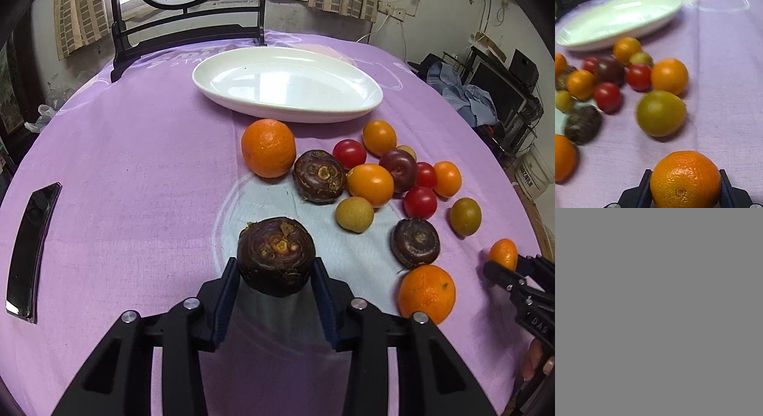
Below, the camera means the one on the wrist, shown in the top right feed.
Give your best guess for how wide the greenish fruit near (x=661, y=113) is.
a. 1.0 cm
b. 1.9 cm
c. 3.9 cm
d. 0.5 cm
c

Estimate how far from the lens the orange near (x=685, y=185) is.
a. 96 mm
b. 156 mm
a

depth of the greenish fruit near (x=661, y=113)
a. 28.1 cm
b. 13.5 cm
b

